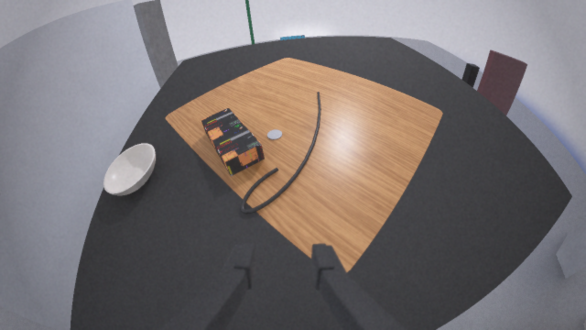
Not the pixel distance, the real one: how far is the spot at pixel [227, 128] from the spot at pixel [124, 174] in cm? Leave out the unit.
20.6

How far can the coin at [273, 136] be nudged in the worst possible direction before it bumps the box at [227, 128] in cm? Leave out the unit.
2.6

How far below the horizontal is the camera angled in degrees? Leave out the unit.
47

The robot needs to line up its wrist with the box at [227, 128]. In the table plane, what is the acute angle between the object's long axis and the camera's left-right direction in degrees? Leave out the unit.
56

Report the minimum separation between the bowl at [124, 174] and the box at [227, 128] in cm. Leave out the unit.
9.0

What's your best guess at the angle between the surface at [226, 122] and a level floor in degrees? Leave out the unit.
0

